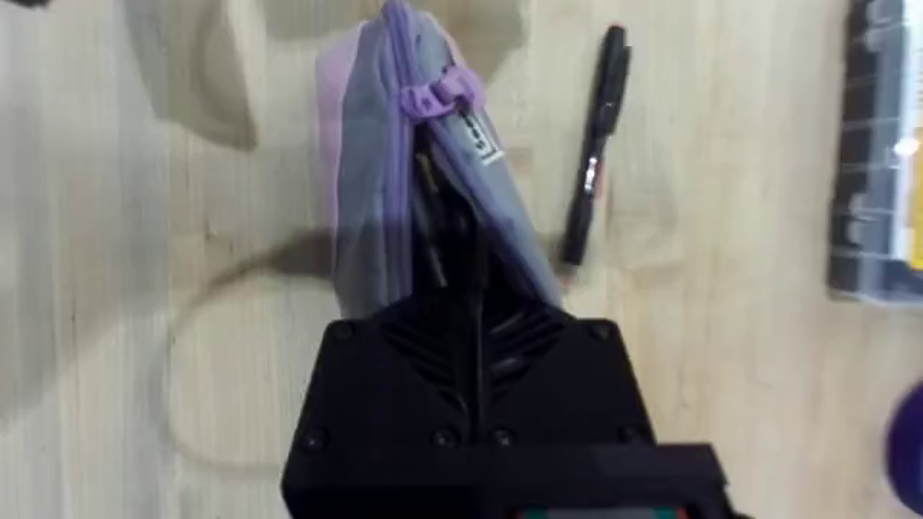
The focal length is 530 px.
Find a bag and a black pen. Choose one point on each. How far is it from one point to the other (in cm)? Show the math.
Bag: pixel (411, 150), depth ≈ 18.3 cm
Black pen: pixel (616, 51), depth ≈ 27.6 cm
Difference across the image ≈ 12.0 cm
Depth difference = 27.6 − 18.3 = 9.3 cm
Distance = √(difference across the image² + depth difference²) = √(12.0² + 9.3²) = 15.2 cm
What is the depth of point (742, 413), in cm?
31.3
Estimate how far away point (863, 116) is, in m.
0.292
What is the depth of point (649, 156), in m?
0.292
